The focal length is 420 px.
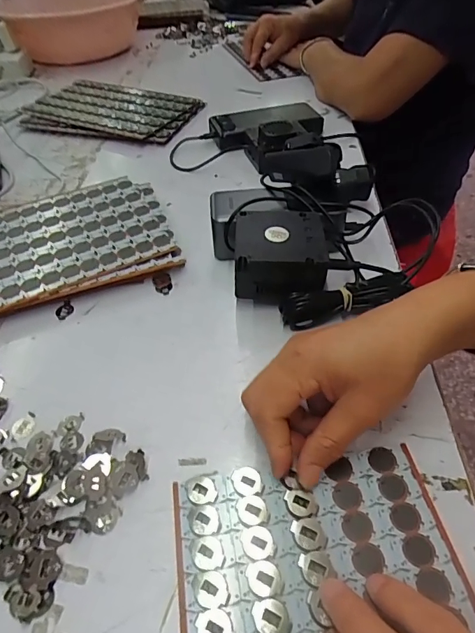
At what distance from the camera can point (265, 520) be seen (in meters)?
0.254

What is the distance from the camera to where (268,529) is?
0.252 metres

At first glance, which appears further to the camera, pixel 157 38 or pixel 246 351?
pixel 157 38

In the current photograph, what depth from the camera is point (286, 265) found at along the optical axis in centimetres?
34.1

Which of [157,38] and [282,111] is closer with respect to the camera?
[282,111]

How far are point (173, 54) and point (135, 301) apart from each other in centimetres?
78.9

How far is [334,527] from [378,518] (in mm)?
28

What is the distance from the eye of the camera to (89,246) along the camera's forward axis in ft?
1.380

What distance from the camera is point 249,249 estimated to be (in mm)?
343

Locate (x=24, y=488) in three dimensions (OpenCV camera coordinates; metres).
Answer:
(-0.137, 0.111, 0.272)

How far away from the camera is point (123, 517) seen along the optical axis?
0.265 m

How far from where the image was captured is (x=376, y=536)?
249mm

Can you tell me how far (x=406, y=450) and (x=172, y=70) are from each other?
0.892 metres

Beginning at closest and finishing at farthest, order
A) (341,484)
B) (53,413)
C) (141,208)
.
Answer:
(341,484)
(53,413)
(141,208)

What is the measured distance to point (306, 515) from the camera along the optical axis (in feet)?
0.837

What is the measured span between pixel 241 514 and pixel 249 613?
49 millimetres

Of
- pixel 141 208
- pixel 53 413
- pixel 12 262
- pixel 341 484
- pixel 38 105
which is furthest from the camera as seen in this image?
pixel 38 105

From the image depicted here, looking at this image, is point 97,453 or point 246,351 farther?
point 246,351

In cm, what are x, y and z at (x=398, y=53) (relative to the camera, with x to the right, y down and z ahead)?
(21.7, -35.4, 57.0)

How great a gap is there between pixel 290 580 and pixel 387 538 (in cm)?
6.2

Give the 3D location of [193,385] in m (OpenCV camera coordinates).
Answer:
(-0.034, 0.054, 0.331)

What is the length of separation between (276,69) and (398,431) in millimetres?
753

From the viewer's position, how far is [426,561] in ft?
0.786
